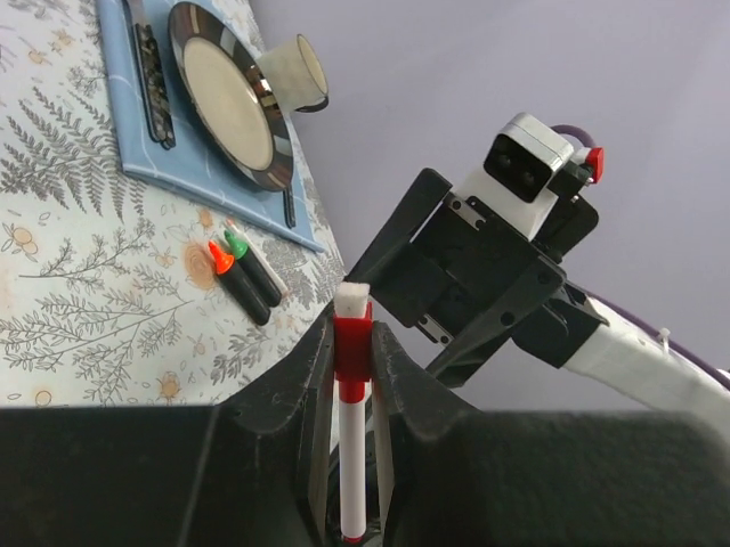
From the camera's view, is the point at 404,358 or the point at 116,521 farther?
the point at 404,358

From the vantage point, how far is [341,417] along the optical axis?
15.5 centimetres

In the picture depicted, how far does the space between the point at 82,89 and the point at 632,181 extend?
0.682 meters

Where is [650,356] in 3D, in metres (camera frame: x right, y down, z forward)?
(0.252, 0.067, 0.379)

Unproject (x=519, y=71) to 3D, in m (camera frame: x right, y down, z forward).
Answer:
(0.251, -0.317, 0.682)

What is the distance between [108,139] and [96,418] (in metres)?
0.371

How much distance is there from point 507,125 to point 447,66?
516mm

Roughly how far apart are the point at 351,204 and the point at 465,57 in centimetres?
29.6

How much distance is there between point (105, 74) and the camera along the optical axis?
1.186ft

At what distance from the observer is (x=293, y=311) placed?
1.732 ft

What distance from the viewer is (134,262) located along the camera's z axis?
1.065 ft

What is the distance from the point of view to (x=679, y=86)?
0.615 meters

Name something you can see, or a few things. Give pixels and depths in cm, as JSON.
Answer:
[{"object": "marker", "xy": [353, 456], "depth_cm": 16.0}]

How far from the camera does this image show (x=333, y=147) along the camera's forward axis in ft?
2.545

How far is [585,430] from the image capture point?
0.033m

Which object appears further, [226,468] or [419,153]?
[419,153]

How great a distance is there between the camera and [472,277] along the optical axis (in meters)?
0.293
